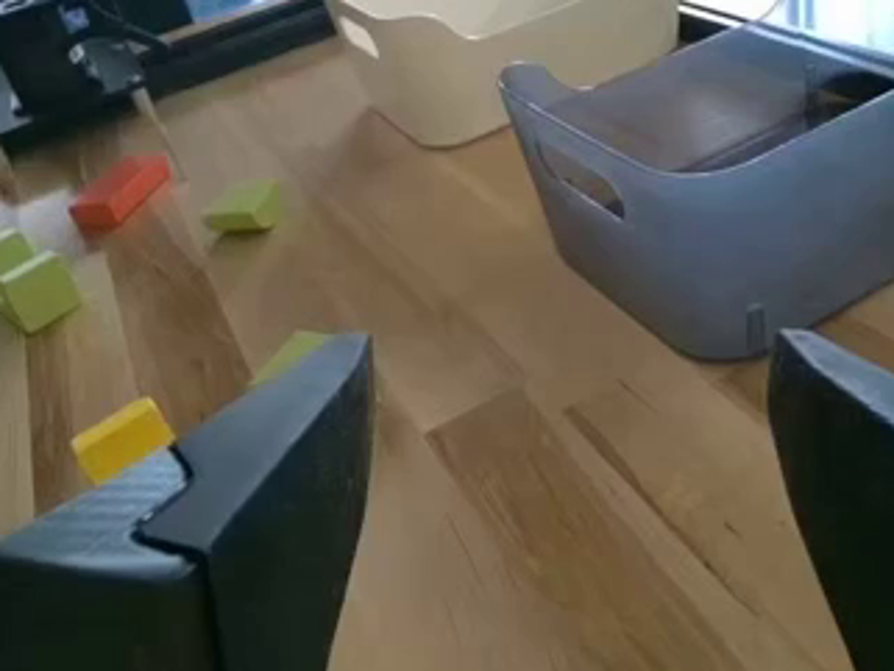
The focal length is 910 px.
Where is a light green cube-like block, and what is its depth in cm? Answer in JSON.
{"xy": [43, 296], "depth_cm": 43.4}
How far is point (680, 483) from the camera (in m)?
0.278
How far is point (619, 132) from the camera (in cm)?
41.2
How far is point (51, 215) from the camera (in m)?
0.550
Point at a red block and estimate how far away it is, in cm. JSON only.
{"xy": [135, 179], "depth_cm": 53.8}
